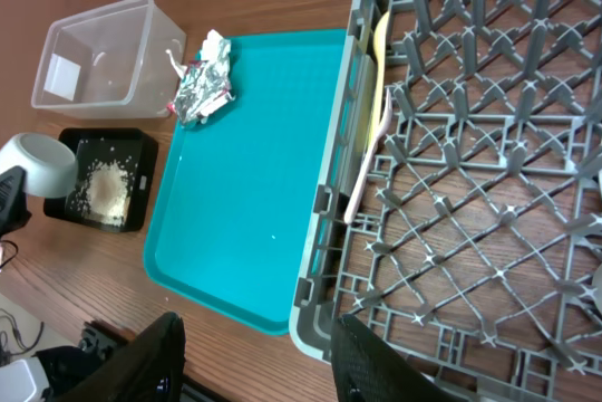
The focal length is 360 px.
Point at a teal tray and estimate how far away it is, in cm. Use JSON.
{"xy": [223, 249], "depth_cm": 53.8}
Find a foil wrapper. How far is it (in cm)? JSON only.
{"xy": [204, 94], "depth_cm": 55.3}
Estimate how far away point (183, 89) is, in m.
0.563
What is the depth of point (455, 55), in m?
0.399
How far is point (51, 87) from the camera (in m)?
0.751
